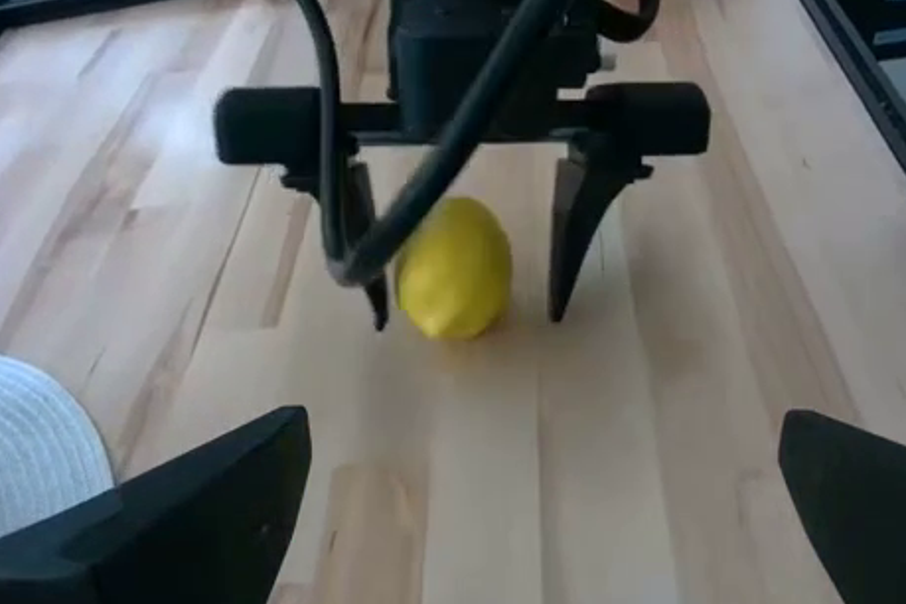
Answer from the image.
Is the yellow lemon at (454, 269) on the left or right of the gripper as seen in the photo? Left
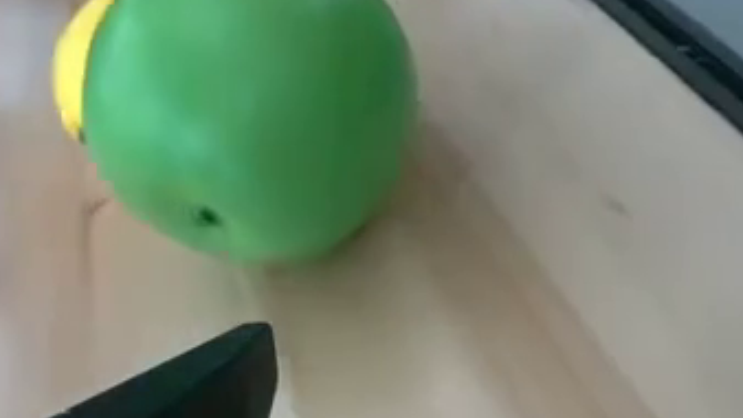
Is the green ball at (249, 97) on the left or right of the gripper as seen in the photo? Left
